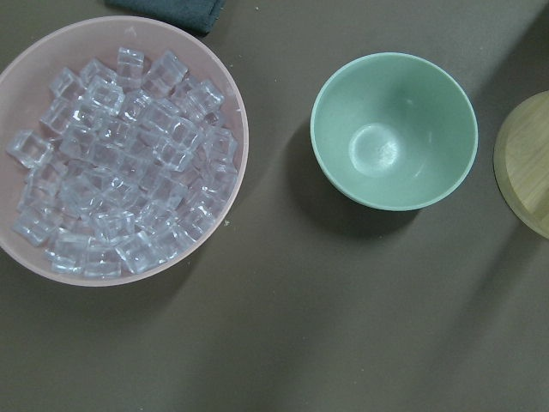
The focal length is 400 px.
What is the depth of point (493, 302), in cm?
34.8
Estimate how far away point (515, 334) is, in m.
0.342
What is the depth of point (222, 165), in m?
0.307
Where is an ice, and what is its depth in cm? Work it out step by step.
Location: (33, 152)
Opposite edges: (20, 162), (40, 136)
Size in the image = √((40 - 20)² + (162 - 136)²) = 33 px
True size ≈ 2.6 cm
Distance from the camera = focal length · true size / size in the image = 400 · 2.6 / 33 = 31.5 cm
